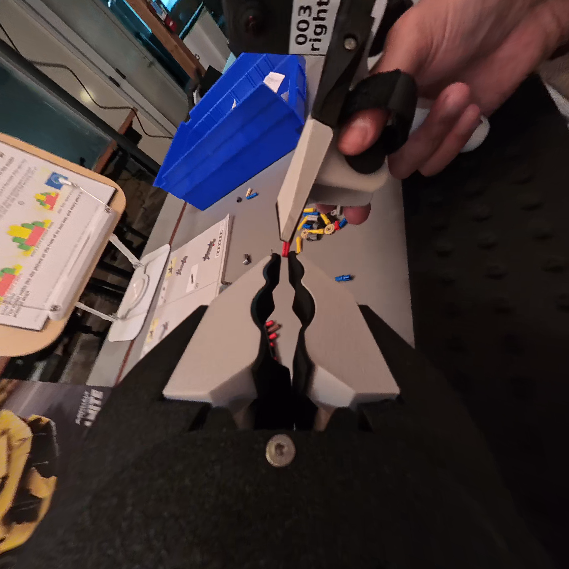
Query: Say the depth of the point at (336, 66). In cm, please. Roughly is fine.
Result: 12 cm
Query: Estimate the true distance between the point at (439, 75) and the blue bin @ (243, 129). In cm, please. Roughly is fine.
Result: 28 cm
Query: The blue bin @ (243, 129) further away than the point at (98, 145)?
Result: no
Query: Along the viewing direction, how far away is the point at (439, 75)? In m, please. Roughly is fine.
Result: 0.14 m
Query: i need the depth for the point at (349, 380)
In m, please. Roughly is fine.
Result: 0.07 m
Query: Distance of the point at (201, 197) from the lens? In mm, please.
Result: 483 mm
